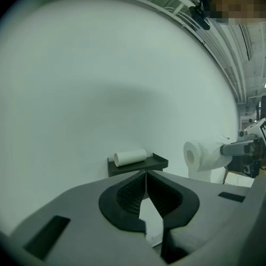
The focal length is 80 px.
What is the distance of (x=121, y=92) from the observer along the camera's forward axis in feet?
0.940

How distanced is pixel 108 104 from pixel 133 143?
164 mm

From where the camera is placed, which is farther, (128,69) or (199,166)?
(128,69)

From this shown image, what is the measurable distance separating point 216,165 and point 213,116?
0.755 metres

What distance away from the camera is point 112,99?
0.277 metres

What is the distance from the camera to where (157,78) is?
33.6 cm

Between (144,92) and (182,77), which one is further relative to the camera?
(182,77)

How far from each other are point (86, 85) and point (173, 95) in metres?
0.394

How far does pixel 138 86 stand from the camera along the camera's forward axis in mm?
307

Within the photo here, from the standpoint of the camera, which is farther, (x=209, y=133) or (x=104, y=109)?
(x=209, y=133)

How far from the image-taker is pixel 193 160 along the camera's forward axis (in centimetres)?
16.4

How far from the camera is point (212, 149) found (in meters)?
0.132

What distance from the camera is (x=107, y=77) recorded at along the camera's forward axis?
269 mm

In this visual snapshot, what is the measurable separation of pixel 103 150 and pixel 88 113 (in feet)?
0.434

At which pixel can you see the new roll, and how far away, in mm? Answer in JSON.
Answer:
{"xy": [201, 155], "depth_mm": 141}

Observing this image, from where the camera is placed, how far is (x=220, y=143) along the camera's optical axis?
132mm

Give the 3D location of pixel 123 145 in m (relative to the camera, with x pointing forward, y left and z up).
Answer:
(0.291, 0.033, -0.044)

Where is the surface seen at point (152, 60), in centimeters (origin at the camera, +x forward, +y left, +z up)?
(32.8, -8.7, 37.7)

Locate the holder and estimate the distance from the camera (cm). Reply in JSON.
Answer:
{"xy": [144, 164], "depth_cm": 22.6}
